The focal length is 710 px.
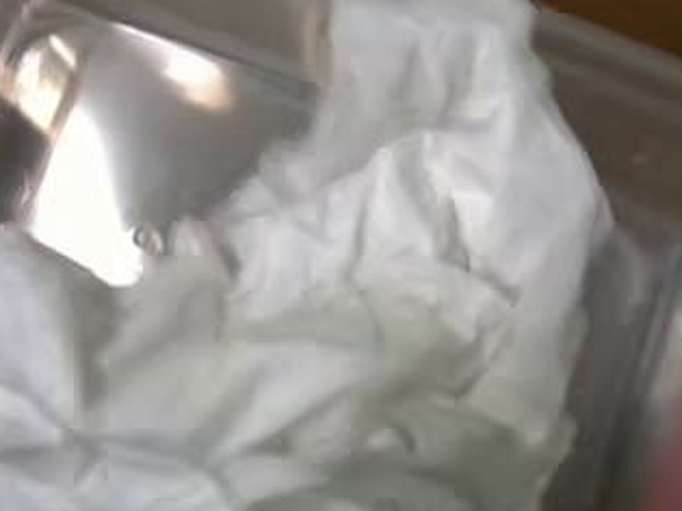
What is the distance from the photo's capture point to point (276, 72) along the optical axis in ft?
0.937

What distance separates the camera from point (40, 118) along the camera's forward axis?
28.9 cm

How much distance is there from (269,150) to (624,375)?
0.556 feet

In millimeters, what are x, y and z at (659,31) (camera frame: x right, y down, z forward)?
(141, -99, 302)

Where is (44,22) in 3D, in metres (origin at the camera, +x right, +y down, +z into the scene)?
(-0.119, -0.094, 0.292)

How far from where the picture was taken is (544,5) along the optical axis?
303 millimetres

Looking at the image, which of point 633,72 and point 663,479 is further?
point 663,479

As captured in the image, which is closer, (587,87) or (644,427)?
(587,87)

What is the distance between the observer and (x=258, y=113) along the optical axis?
0.947 ft

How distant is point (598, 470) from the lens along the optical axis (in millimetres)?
269

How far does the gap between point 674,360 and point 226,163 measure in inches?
7.68

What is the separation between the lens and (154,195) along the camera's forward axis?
0.285 m

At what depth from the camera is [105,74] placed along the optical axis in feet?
0.954

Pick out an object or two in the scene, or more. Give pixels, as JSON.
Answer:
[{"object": "crumpled white napkin", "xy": [345, 332]}]

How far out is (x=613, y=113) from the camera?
0.214 meters

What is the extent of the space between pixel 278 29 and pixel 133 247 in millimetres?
102

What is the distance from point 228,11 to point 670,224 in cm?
19.0

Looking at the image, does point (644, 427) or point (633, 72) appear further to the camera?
point (644, 427)
